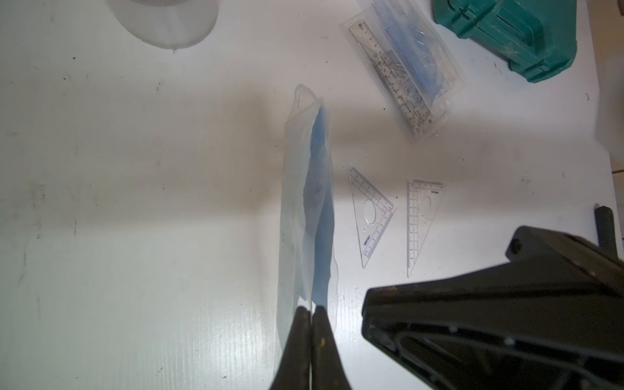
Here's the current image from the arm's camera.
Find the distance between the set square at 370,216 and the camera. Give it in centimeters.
It's roughly 26.3 centimeters from the lens.
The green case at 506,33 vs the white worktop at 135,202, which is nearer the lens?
Should be the white worktop.
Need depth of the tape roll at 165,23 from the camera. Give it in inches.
Around 7.4 inches.
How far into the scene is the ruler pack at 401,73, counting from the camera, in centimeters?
29.7 centimeters from the camera.
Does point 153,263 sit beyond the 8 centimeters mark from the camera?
Yep
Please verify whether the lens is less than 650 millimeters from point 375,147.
Yep
